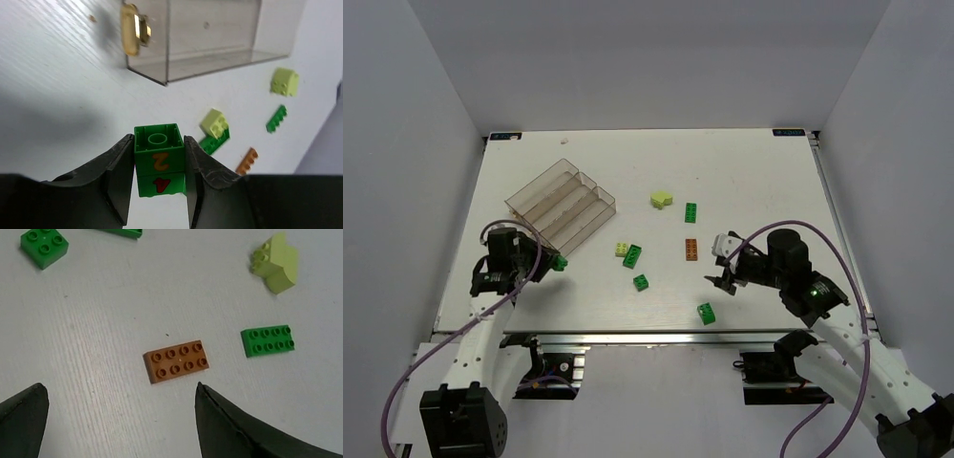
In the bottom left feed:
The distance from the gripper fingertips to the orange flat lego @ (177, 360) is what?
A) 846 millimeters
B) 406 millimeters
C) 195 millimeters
C
